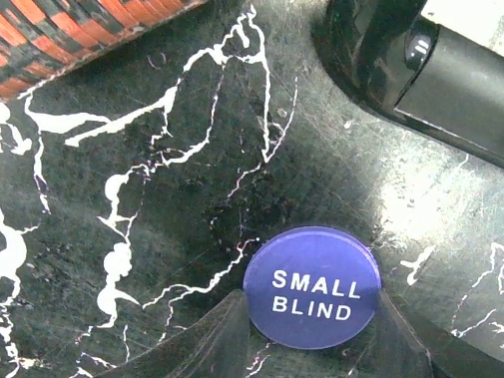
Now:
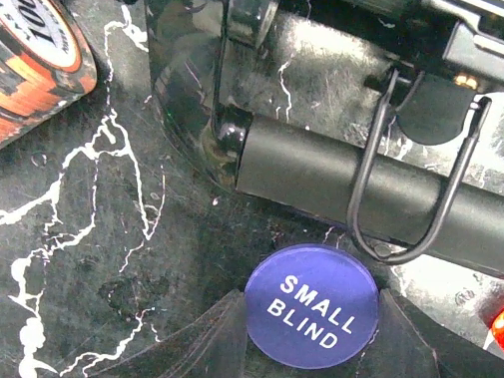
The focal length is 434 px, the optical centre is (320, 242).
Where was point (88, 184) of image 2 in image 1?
[209, 92]
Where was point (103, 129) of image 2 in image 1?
[237, 29]
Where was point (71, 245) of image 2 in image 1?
[178, 163]
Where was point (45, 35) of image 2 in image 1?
out of view
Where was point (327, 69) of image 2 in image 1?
out of view
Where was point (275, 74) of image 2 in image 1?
out of view
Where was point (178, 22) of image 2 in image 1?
out of view
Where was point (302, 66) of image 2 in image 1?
out of view
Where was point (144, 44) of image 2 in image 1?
out of view
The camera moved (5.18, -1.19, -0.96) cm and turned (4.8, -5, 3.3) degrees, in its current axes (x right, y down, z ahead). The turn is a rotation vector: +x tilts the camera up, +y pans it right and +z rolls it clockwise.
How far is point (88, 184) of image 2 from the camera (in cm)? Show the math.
Same point in image 1: (209, 92)
Lens distortion: small
Without the rotation = (209, 92) rotated by (-4.8, 5, -3.3) degrees = (244, 139)
Parallax in x = 244 - 88 = 156 px
Pixels from centre = 244 - 320 = -76 px
Depth = (focal length × move right - pixels from centre × move ahead) / parallax = (434 × 5.18 - (-76) × (-0.96)) / 156 = (2248.12 - 72.96) / 156 = 2175.16 / 156 = 13.9 cm
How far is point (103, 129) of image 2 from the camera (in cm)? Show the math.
Same point in image 1: (237, 29)
Lens distortion: small
Without the rotation = (237, 29) rotated by (-4.8, 5, -3.3) degrees = (267, 79)
Parallax in x = 267 - 103 = 164 px
Pixels from centre = 267 - 320 = -53 px
Depth = (focal length × move right - pixels from centre × move ahead) / parallax = (434 × 5.18 - (-53) × (-0.96)) / 164 = (2248.12 - 50.88) / 164 = 2197.24 / 164 = 13.4 cm
